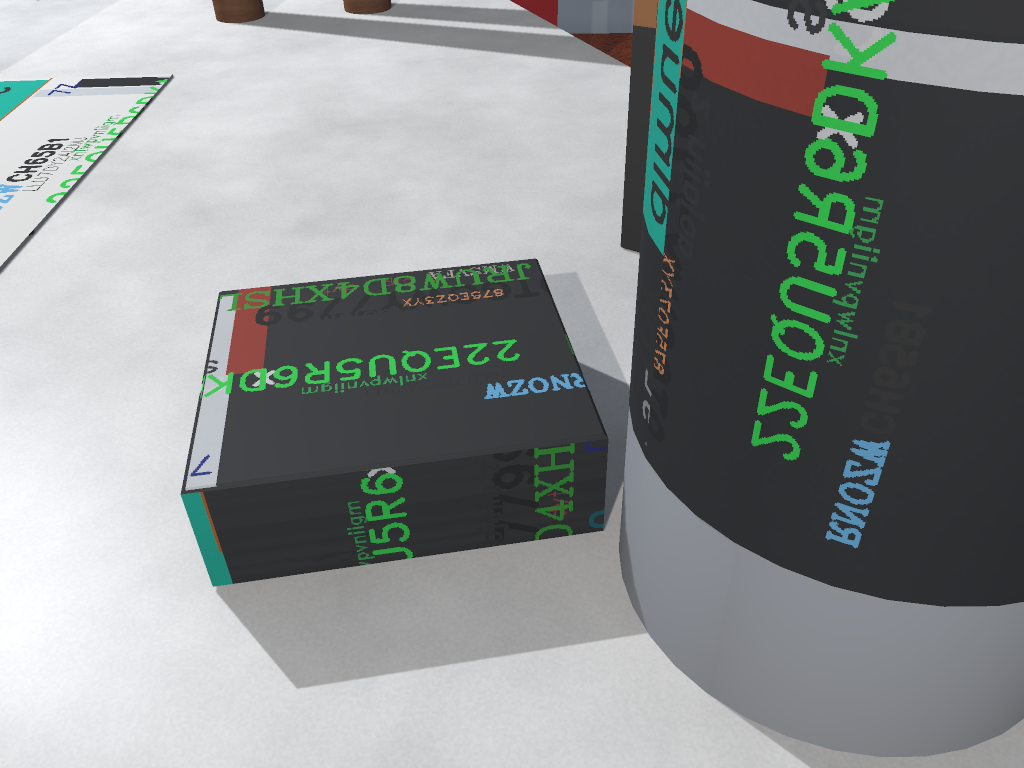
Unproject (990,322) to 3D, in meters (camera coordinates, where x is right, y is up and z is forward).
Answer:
(0.053, 0.007, 0.097)

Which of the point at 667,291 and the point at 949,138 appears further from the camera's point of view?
the point at 667,291

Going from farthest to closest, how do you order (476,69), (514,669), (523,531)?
(476,69), (523,531), (514,669)

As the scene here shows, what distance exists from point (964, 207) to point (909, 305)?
0.013 metres

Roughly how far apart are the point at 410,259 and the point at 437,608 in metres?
0.146

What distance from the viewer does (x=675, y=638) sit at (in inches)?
6.33

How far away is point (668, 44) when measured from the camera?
0.115m

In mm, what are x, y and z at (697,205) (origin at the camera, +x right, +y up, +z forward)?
(24, 24, 115)

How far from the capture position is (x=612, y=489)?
20.3cm

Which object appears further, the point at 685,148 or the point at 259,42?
the point at 259,42

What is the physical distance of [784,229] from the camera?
0.342 feet

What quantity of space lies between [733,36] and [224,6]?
1.666 ft

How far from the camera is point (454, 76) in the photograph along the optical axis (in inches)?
17.42

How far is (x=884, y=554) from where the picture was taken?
12.2 centimetres

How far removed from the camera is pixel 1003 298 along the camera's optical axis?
9.5 cm

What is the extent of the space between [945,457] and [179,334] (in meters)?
0.215

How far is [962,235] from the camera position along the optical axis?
93 millimetres

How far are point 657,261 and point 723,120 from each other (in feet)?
0.095

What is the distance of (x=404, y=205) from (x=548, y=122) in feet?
0.323

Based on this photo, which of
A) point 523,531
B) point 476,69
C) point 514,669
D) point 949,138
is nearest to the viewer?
point 949,138

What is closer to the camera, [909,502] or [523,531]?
[909,502]

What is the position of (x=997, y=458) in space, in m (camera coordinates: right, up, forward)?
(0.060, -0.009, 0.108)

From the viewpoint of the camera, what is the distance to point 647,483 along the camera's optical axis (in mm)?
154
